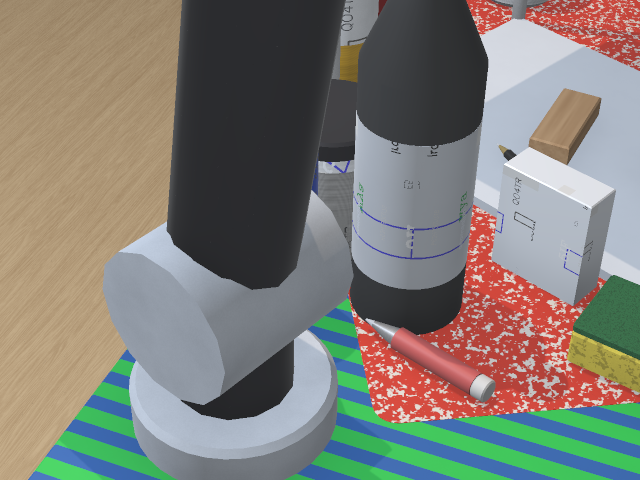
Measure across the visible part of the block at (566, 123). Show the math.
True size ≈ 3.4 cm
Opposite edges: (548, 112), (585, 135)
Size in pixels = √((585 - 548)² + (135 - 112)²) = 44 px
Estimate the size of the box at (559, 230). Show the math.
True size ≈ 7.7 cm
Opposite edges: (499, 201), (603, 252)
Size in pixels = √((603 - 499)² + (252 - 201)²) = 116 px
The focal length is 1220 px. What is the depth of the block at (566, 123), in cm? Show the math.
Depth = focal length · true size / size in pixels = 1220 · 3.4 / 44 = 94.3 cm
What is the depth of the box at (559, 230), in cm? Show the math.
Depth = focal length · true size / size in pixels = 1220 · 7.7 / 116 = 81.0 cm
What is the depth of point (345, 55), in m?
1.017
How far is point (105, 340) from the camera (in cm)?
208.4
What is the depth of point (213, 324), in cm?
61.1
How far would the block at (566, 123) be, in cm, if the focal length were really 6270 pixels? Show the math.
Depth = focal length · true size / size in pixels = 6270 · 3.4 / 44 = 484.5 cm
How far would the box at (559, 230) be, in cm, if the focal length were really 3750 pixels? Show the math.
Depth = focal length · true size / size in pixels = 3750 · 7.7 / 116 = 248.9 cm
